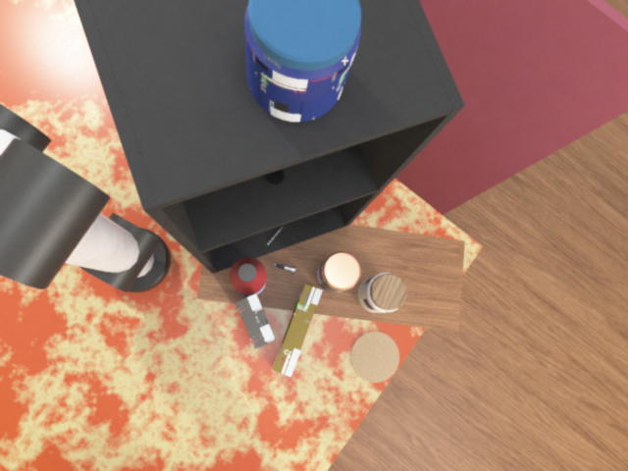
What distance separates pixel column 114, row 99 from the camera?
Options: 16.1 inches | 23.6 inches
16.1 inches
More than 60 inches between the camera and the coaster at column 375, row 356?
Options: No | Yes
No
Range to the box at column 296, row 330?
Options: 22.4 inches | 13.7 inches | 36.6 inches | 59.9 inches
36.6 inches
Can you estimate how far the can at column 339, row 272 is from the box at column 296, row 330?
Options: 1.2 inches | 5.8 inches | 12.4 inches | 2.7 inches
5.8 inches
camera distance: the can at column 339, row 272 less than pixel column 538, row 168?
Options: Yes | No
Yes
Which sits in front relative to the camera, pixel column 403, row 377 or the jar at column 299, row 54?
Options: pixel column 403, row 377 | the jar at column 299, row 54
the jar at column 299, row 54
